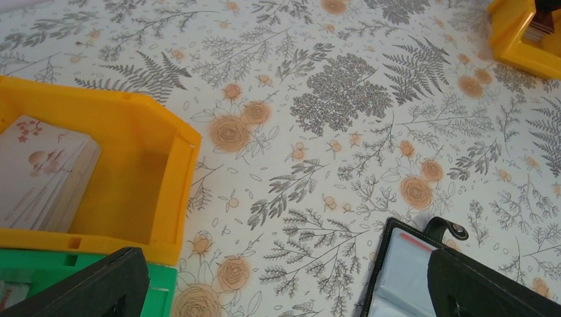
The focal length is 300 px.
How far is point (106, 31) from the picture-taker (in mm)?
352

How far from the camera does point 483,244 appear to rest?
1.083 ft

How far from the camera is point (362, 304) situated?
0.28 metres

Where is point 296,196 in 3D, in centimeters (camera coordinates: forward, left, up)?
(31.0, -1.6, -3.9)

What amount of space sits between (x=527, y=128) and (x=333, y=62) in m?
0.30

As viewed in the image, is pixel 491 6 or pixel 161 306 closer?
pixel 161 306

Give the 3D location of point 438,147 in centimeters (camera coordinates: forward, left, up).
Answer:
(37.7, -20.0, 1.4)

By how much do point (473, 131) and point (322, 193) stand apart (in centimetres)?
24.4

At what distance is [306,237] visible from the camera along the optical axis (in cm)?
29.4

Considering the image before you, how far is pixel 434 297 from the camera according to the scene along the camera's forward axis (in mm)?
91

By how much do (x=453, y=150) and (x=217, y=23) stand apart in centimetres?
34.6

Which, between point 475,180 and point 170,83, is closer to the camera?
point 170,83

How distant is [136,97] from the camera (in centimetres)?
23.8

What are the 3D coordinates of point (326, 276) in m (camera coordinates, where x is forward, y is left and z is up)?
(0.282, -0.043, -0.111)

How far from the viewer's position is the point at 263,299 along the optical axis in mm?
263

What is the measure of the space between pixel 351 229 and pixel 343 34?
0.924 feet

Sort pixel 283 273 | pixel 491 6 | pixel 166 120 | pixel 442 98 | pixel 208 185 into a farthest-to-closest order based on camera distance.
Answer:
pixel 491 6 → pixel 442 98 → pixel 208 185 → pixel 283 273 → pixel 166 120

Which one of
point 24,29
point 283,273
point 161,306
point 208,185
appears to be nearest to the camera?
point 161,306

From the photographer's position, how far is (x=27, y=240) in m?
0.18

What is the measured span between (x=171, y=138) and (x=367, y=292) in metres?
0.23

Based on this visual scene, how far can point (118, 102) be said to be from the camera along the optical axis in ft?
0.77

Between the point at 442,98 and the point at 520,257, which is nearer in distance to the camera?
the point at 520,257

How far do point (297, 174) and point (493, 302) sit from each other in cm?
25.8
